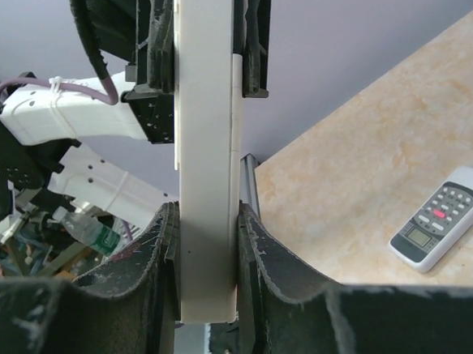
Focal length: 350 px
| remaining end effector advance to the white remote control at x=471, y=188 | 0.14 m |
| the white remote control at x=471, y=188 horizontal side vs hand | Right |
